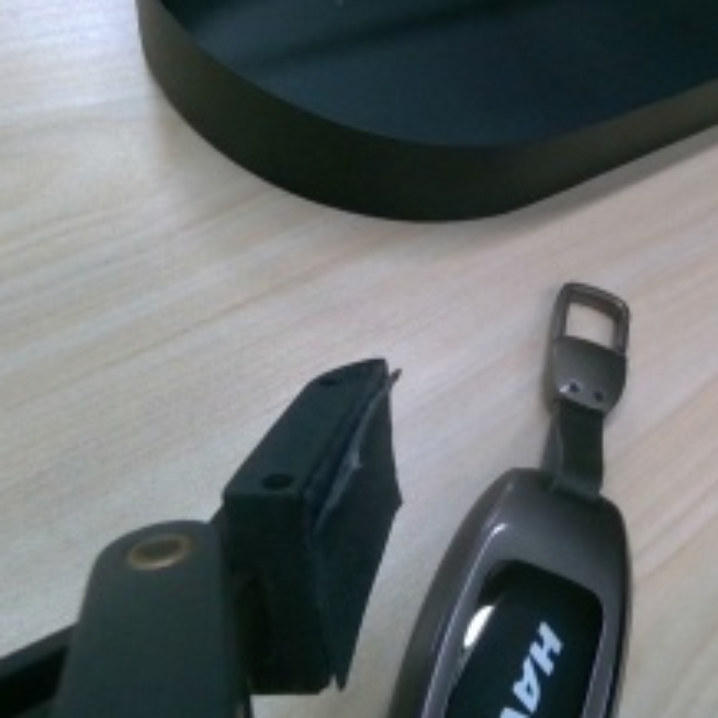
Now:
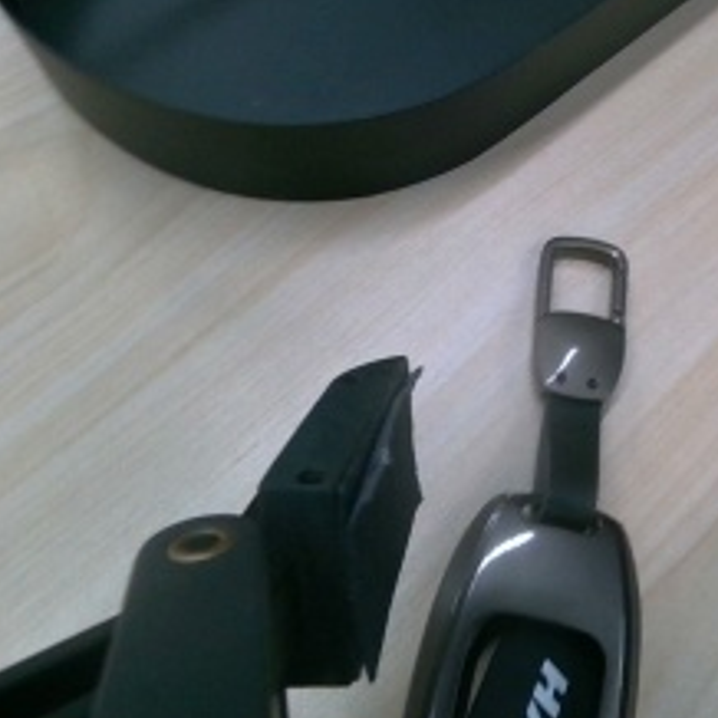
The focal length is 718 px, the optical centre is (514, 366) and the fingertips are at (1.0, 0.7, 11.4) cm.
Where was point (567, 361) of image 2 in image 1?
[579, 375]
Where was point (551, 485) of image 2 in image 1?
[562, 470]
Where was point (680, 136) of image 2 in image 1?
[673, 233]
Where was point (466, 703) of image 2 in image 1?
[469, 650]
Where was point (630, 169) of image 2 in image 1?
[632, 248]
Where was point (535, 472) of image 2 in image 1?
[545, 460]
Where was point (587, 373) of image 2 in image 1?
[595, 388]
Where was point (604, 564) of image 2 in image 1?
[606, 536]
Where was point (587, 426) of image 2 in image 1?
[593, 431]
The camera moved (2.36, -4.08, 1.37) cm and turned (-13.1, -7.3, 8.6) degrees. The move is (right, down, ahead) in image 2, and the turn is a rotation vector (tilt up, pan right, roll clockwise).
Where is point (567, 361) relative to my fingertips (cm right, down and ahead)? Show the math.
Match in image 1: (579, 375)
Lens distortion: small
With the camera's turn undone = (579, 375) rotated by (13.1, 7.3, -8.6) degrees = (664, 190)
Parallax in y = 190 - 361 = -171 px
Pixels from centre = 190 - 366 = -176 px
Depth = (focal length * move down - pixels from centre * move ahead) / parallax = (718 * (-4.08) - (-176) * 1.37) / (-171) = (-2929.44 - (-241.12)) / (-171) = -2688.32 / (-171) = 15.7 cm
Right of the camera = (x - centre x) * depth / focal length = (567 - 514) * 15.7 / 718 = 1.2 cm
Down from the camera = (y - centre y) * depth / focal length = (361 - 366) * 15.7 / 718 = -0.1 cm
From the fingertips = (right, down, depth) - fingertips = (1.2, -0.1, 15.7) - (1.0, 0.7, 11.4) = (0.2, -0.8, 4.3) cm
Is that point where the fingertips would close? no
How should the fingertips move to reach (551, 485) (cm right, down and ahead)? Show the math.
Match in image 1: (562, 470)
Lens distortion: small
With the camera's turn undone = (562, 470) rotated by (13.1, 7.3, -8.6) degrees = (658, 290)
Parallax in y = 290 - 485 = -195 px
Pixels from centre = 290 - 366 = -76 px
Depth = (focal length * move down - pixels from centre * move ahead) / parallax = (718 * (-4.08) - (-76) * 1.37) / (-195) = (-2929.44 - (-104.12)) / (-195) = -2825.32 / (-195) = 14.5 cm
Right of the camera = (x - centre x) * depth / focal length = (551 - 514) * 14.5 / 718 = 0.7 cm
Down from the camera = (y - centre y) * depth / focal length = (485 - 366) * 14.5 / 718 = 2.4 cm
From the fingertips = (right, down, depth) - fingertips = (0.7, 2.4, 14.5) - (1.0, 0.7, 11.4) = (-0.3, 1.7, 3.1) cm
Is that point where the fingertips would close? no
